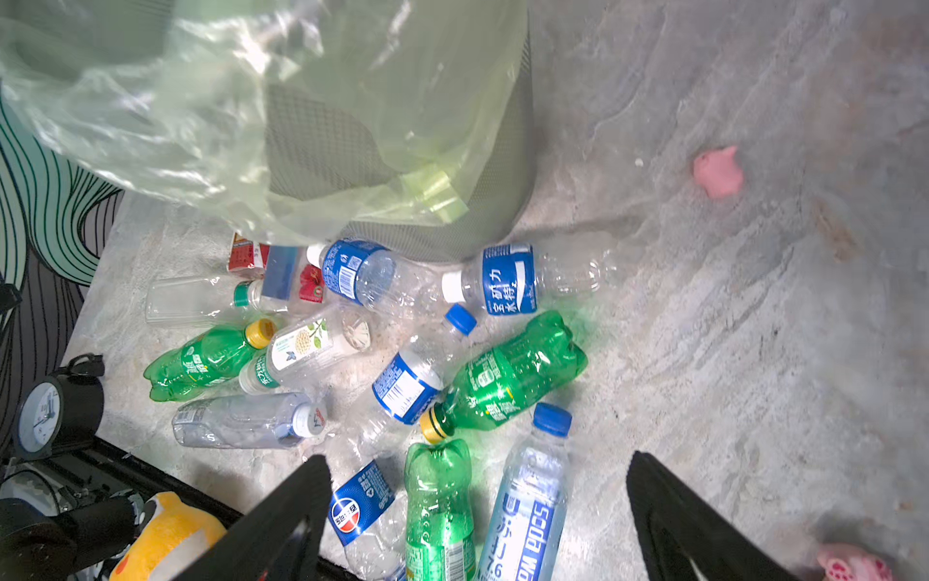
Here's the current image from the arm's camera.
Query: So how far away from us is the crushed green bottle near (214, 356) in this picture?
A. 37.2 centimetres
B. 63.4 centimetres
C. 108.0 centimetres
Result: A
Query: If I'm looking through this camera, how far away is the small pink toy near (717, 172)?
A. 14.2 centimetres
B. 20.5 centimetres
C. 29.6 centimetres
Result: C
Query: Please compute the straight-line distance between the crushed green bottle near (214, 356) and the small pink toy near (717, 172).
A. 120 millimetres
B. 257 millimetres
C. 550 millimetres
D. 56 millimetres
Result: C
